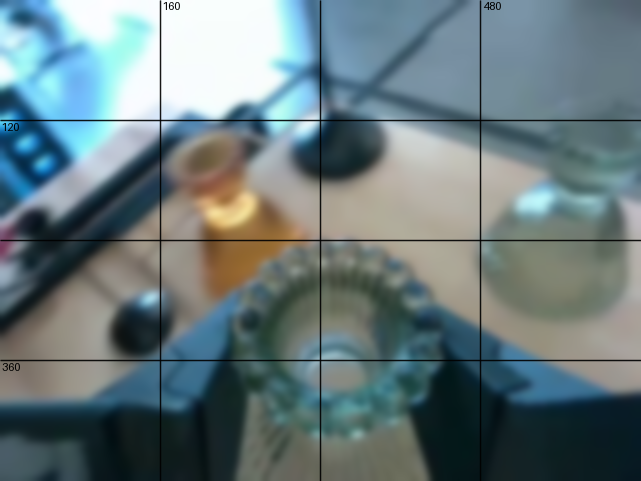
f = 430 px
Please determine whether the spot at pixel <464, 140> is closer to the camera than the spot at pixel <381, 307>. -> no
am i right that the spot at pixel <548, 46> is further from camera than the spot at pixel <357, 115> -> yes
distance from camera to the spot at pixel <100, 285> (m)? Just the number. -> 0.48
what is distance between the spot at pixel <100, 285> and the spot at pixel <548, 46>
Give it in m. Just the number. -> 2.06
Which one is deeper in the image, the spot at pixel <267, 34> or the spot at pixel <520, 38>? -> spot at pixel <267, 34>
